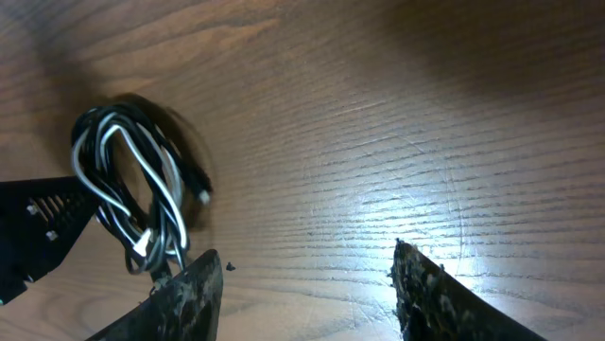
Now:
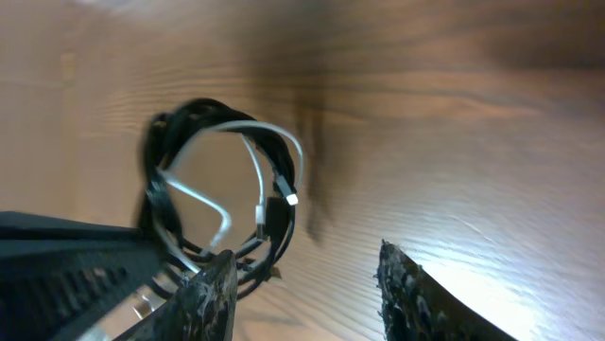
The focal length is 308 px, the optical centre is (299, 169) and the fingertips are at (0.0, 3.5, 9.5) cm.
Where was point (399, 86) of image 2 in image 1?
[167, 32]
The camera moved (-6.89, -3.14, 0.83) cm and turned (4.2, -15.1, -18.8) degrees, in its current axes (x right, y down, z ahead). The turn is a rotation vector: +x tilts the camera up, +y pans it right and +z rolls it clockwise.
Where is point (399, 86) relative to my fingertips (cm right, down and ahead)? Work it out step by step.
Match in image 1: (167, 32)
Lens distortion: small
With the camera's turn undone = (167, 32) rotated by (-4.2, 15.1, 18.8) degrees = (299, 45)
Disparity in x = 299 - 399 = -100 px
Pixels from centre = 299 - 299 = 0 px
Depth = (focal length · move right - pixels from centre · move ahead) / disparity = (308 · (-6.89) - 0 · 0.83) / (-100) = (-2122.12 - 0) / (-100) = -2122.12 / (-100) = 21.2 cm
Right of the camera = (x - centre x) · depth / focal length = (399 - 299) · 21.2 / 308 = 6.9 cm
Down from the camera = (y - centre y) · depth / focal length = (86 - 169) · 21.2 / 308 = -5.7 cm
From the fingertips = (right, down, depth) - fingertips = (6.9, -5.7, 21.2) - (0.0, 3.5, 9.5) = (6.9, -9.2, 11.7) cm
Would closing now pinch that exact spot? no
